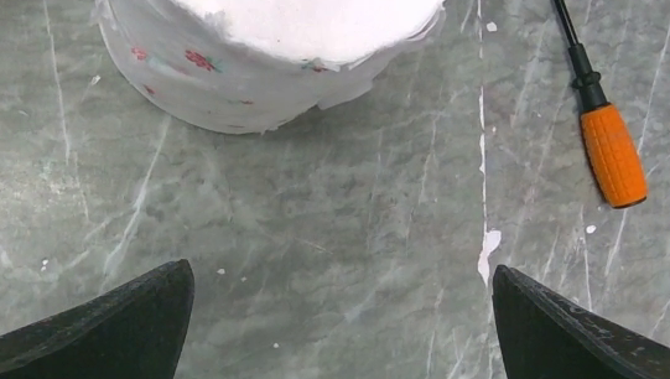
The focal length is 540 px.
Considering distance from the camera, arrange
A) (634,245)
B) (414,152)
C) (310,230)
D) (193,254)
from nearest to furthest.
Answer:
(193,254) < (310,230) < (414,152) < (634,245)

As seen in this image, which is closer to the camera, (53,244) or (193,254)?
(53,244)

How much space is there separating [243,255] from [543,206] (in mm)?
186

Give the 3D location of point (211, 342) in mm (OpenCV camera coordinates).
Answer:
(-56, 70, 245)

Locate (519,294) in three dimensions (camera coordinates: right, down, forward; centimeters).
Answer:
(4.4, 2.5, 12.3)

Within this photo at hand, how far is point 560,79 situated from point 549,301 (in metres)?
0.261

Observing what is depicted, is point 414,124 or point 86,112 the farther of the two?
point 414,124

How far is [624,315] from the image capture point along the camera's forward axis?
342 mm

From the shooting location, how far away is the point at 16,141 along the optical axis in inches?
8.77

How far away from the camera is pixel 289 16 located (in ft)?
0.478

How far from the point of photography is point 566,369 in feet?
0.309

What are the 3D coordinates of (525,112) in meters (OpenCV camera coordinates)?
(0.116, -0.047, 0.322)

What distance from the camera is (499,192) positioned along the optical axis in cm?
31.1

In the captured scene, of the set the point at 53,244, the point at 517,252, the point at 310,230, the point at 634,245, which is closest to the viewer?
the point at 53,244

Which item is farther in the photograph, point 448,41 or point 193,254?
point 448,41

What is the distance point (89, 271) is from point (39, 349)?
0.154 meters

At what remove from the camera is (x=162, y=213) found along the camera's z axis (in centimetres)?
24.1

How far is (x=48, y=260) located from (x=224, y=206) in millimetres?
75

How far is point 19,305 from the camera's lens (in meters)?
0.218

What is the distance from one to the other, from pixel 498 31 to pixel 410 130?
0.290 ft

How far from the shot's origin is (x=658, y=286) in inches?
14.00

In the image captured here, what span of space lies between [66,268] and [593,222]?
11.86 inches

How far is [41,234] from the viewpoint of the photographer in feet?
0.732
